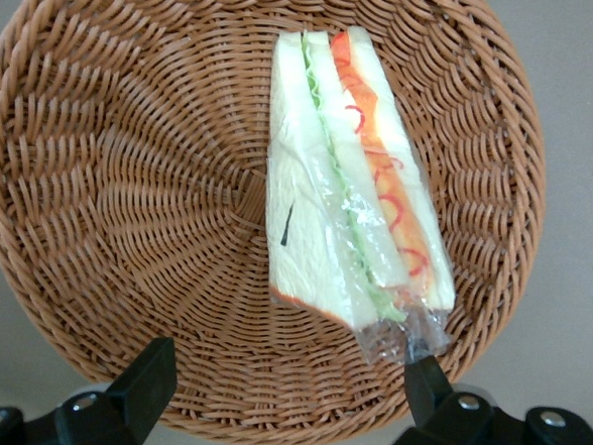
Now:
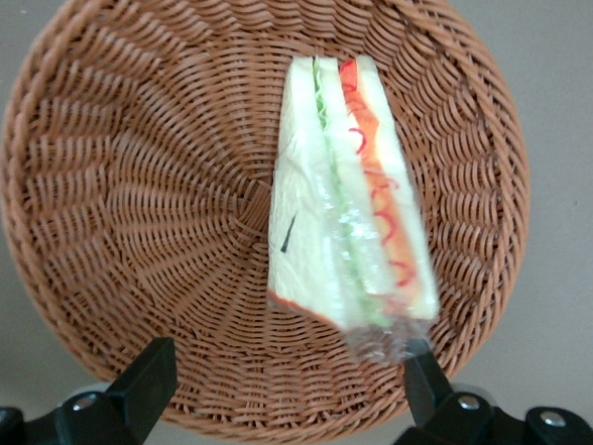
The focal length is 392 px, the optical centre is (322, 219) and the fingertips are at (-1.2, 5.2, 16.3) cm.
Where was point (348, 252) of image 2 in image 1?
[352, 241]
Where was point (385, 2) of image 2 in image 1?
out of view
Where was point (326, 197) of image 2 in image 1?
[325, 182]
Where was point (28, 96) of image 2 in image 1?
[0, 94]
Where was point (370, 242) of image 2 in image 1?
[376, 229]
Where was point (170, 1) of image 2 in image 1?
out of view
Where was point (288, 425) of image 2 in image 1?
[301, 425]
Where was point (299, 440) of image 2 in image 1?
[312, 440]
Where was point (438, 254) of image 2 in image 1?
[448, 237]
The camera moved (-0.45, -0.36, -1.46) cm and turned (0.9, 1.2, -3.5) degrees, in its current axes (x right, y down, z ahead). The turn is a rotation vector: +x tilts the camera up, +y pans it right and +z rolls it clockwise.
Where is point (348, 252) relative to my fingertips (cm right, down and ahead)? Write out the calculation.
In image 1: (352, 241)
Lens distortion: small
Without the rotation = (352, 241) rotated by (-0.9, -1.2, 3.5) degrees = (342, 249)
Disparity in x = 342 − 348 = -6 px, too small to triangulate
Depth by eye ≈ 15.1 cm
Right of the camera = (x − centre x) × depth ÷ focal length = (348 − 322) × 15.1 ÷ 392 = 1.0 cm
Down from the camera = (y − centre y) × depth ÷ focal length = (252 − 219) × 15.1 ÷ 392 = 1.3 cm
Offset = (right, down, depth) − fingertips = (1.0, 1.3, 15.1) − (-1.2, 5.2, 16.3) = (2.2, -3.9, -1.2) cm
Between the fingers? no
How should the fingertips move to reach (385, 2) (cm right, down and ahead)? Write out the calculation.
In image 1: out of view, so can't triangulate
Depth by eye ≈ 19.2 cm
Right of the camera = (x − centre x) × depth ÷ focal length = (385 − 322) × 19.2 ÷ 392 = 3.1 cm
Down from the camera = (y − centre y) × depth ÷ focal length = (2 − 219) × 19.2 ÷ 392 = -10.6 cm
Offset = (right, down, depth) − fingertips = (3.1, -10.6, 19.2) − (-1.2, 5.2, 16.3) = (4.3, -15.8, 2.9) cm
Between the fingers? no
